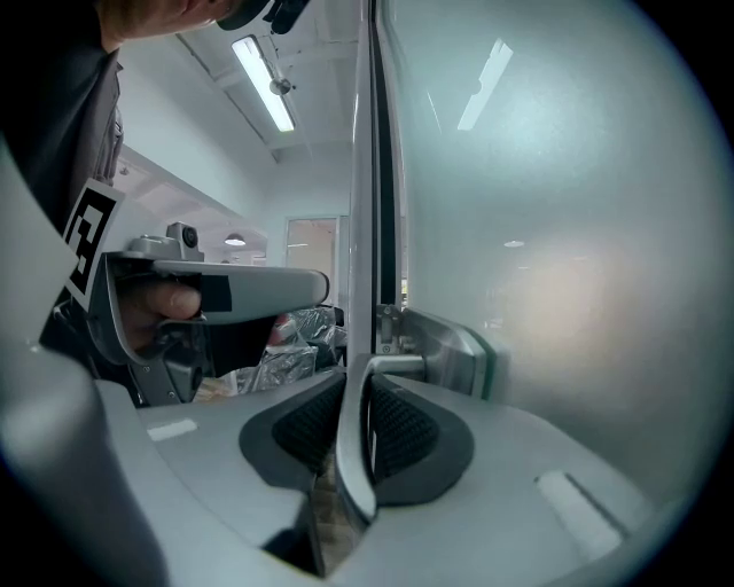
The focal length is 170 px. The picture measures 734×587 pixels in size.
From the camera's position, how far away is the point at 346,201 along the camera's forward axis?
3.082 metres

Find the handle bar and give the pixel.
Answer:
[354, 459]

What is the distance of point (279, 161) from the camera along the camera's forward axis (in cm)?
284.4

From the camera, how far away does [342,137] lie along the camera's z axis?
2.479 metres

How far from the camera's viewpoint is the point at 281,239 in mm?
3236

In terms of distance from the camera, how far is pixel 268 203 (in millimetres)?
3064

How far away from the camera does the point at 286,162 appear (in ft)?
9.380

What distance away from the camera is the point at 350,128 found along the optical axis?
7.571 feet
